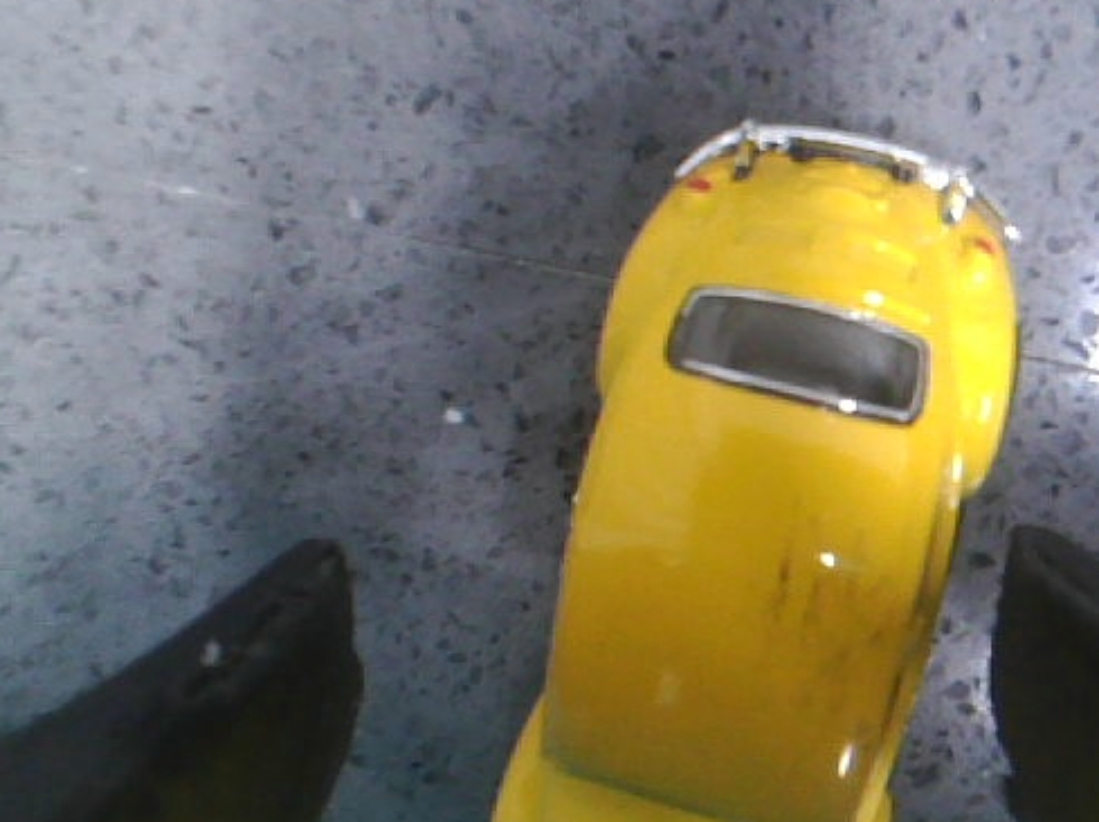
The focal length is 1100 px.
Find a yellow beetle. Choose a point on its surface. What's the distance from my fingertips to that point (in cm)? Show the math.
Where the fingertips would meet: at (660, 667), depth ≈ 11.6 cm
Yellow beetle: at (763, 558), depth ≈ 10.4 cm
Ahead = object depth - fingertip depth = 10.4 - 11.6 = -1.2 cm
Right of the fingertips ≈ 1.0 cm
Down from the fingertips ≈ -1.4 cm
Straight-line distance = sqrt(ahead^2 + right^2 + down^2) = sqrt((-1.2)^2 + 1.0^2 + (-1.4)^2) = 2.1 cm
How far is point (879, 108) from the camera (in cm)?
13.5
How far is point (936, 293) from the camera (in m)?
0.113
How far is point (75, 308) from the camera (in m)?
0.157
